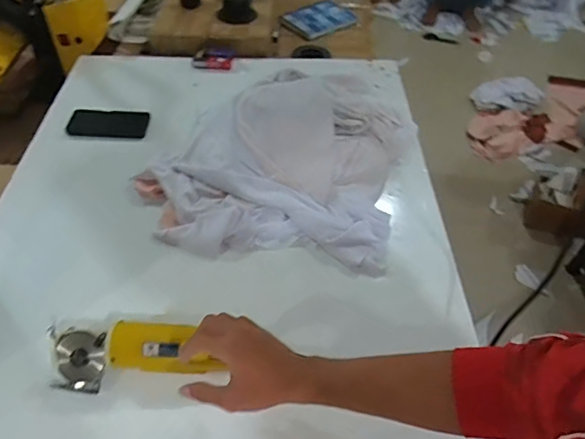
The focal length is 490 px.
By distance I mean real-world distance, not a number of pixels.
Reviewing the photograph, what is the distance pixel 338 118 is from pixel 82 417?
2.173ft

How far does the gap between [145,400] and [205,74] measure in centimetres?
78.8

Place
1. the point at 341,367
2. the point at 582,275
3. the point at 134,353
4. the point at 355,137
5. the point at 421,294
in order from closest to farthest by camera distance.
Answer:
the point at 341,367 < the point at 134,353 < the point at 421,294 < the point at 355,137 < the point at 582,275

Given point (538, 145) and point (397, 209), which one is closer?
point (397, 209)

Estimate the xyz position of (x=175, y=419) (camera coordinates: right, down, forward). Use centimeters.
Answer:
(-14.9, 25.4, 61.4)

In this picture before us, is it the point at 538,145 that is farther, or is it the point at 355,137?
the point at 538,145

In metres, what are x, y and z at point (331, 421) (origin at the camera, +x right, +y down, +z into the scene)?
(0.049, 0.253, 0.612)

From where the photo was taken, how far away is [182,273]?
2.552 feet

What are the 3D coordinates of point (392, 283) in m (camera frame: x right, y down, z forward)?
(0.155, 0.100, 0.763)

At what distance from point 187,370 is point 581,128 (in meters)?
2.169

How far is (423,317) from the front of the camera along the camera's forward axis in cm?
72.5

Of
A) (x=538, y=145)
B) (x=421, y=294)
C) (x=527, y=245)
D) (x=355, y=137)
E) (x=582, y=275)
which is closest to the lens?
(x=421, y=294)

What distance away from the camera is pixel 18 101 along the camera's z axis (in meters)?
1.292

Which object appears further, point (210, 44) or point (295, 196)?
point (210, 44)

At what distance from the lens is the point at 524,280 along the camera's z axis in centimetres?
173.8

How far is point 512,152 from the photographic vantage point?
84.68 inches

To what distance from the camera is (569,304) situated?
1672 millimetres

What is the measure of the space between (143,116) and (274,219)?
1.329 feet

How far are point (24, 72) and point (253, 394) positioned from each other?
119.6 centimetres

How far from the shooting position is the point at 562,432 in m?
0.376

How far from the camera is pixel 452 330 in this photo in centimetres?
71.2

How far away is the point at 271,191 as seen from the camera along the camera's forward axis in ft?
2.800

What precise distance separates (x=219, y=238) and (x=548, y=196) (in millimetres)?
1485
